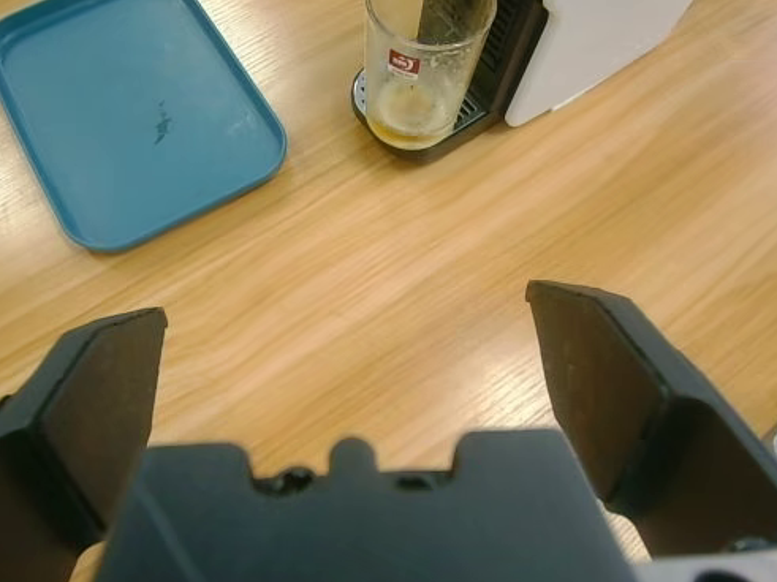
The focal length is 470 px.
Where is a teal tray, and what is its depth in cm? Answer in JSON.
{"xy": [132, 100], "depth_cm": 36.3}
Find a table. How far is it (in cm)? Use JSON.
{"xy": [345, 272], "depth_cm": 33.0}
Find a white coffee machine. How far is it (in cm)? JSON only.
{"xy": [614, 5], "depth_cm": 28.6}
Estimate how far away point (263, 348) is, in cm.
31.4
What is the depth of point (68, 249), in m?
0.330
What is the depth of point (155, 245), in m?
0.332
